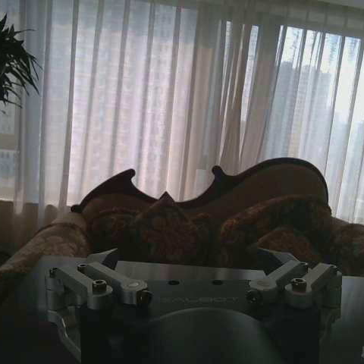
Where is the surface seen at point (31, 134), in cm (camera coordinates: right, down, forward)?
(-120.7, -38.0, 235.8)

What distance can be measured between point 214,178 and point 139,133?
84.3 centimetres

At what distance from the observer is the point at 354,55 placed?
2.670 m

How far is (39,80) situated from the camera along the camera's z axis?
7.533ft

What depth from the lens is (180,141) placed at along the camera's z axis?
99.49 inches

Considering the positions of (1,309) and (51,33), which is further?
(51,33)

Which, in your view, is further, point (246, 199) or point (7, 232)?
point (7, 232)

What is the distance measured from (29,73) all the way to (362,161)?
2828 millimetres

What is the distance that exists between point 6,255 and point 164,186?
1.416m

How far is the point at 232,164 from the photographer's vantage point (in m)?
2.584

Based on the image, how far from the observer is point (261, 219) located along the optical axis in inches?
69.23

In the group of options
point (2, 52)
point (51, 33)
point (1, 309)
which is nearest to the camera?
point (1, 309)

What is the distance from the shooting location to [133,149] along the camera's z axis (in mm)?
2480

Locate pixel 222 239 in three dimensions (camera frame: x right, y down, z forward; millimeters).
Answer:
(230, 326, 1710)

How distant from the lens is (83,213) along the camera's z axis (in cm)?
181.3

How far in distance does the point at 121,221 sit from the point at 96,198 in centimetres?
32.0

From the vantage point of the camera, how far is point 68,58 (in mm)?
2321
